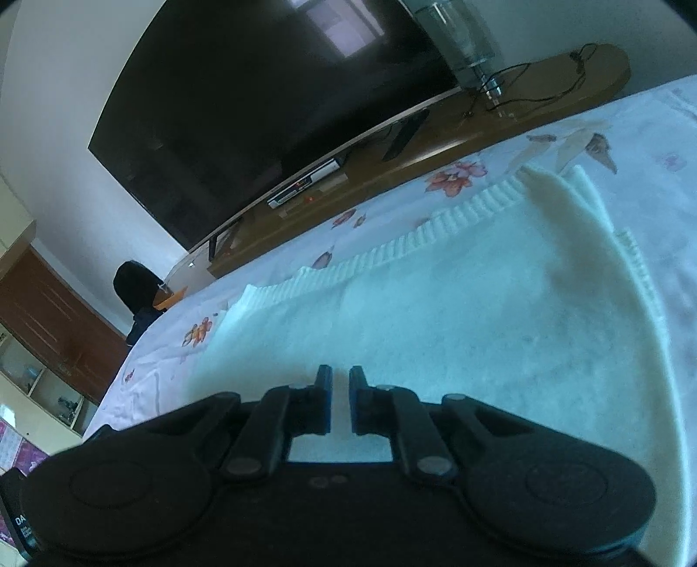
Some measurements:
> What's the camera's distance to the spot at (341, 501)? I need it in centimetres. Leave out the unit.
4.8
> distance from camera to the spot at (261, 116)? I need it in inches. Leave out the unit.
30.4
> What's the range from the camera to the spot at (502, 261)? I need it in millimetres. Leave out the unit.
188
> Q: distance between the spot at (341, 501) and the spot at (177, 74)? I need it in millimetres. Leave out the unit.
1044
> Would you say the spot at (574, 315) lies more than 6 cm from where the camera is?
Yes
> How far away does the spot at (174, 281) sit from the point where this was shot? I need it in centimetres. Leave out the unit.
150.7
